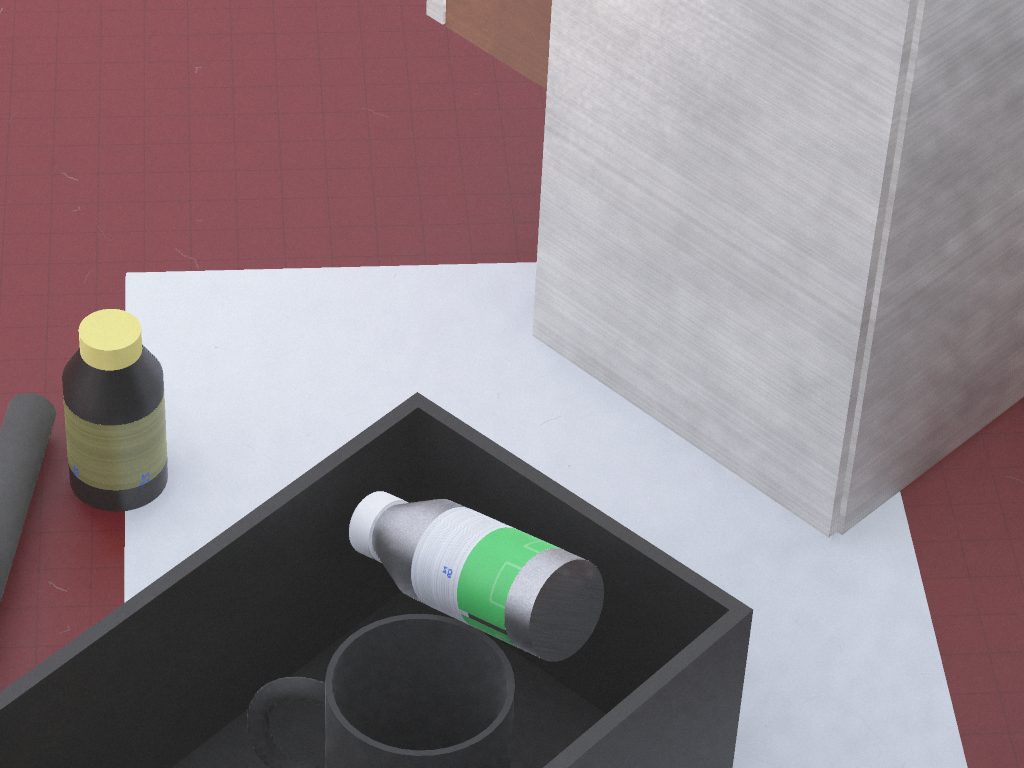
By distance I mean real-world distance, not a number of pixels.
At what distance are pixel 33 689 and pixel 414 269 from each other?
1.499 ft

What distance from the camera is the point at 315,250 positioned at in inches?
69.24

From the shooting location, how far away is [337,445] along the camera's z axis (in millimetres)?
1646

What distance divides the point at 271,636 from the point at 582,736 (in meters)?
0.202

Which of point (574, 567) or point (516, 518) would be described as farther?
point (516, 518)

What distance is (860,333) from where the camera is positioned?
1.519 metres

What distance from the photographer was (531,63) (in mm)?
1636

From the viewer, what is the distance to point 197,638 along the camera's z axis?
56.83 inches

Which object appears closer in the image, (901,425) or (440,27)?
(901,425)

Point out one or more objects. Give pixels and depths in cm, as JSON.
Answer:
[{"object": "bottle", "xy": [115, 415], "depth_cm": 156.1}]

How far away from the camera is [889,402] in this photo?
157.4 cm

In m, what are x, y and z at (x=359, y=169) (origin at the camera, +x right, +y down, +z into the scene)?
(-0.086, -0.120, 1.811)

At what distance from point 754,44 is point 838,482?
238mm

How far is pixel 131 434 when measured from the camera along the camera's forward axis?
157.2 cm

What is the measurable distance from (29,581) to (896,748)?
1.395ft

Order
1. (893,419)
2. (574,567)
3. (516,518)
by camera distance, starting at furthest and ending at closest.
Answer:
1. (893,419)
2. (516,518)
3. (574,567)

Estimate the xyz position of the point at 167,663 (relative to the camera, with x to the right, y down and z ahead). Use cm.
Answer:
(-15.3, 12.4, 143.4)

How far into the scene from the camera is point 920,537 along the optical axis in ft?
5.301
